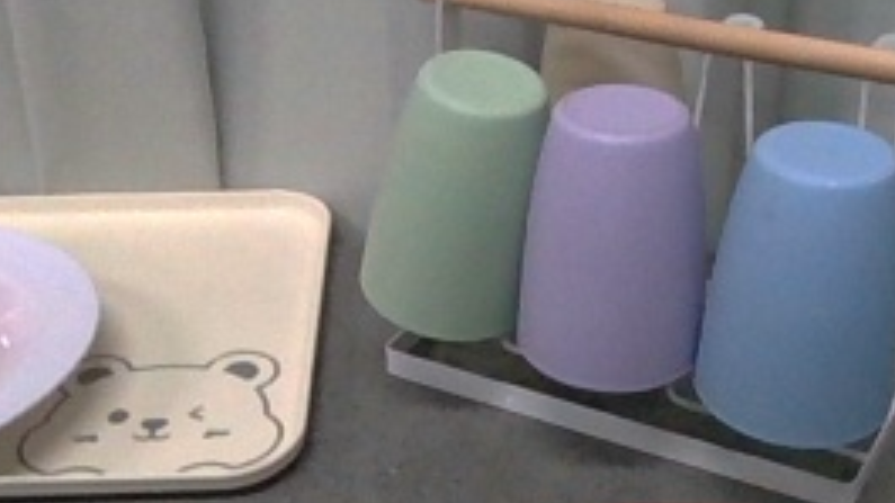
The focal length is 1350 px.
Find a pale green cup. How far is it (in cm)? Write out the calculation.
Location: (444, 234)
Edges: (432, 335), (476, 51)
Apparent size = sqrt((476 - 432)**2 + (335 - 51)**2) = 287 px
Physical size ~ 12.2 cm
Depth = focal length * physical size / apparent size = 1350 * 12.2 / 287 = 57.4 cm
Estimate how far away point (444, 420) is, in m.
0.625
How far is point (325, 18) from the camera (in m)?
0.708
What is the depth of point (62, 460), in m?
0.593
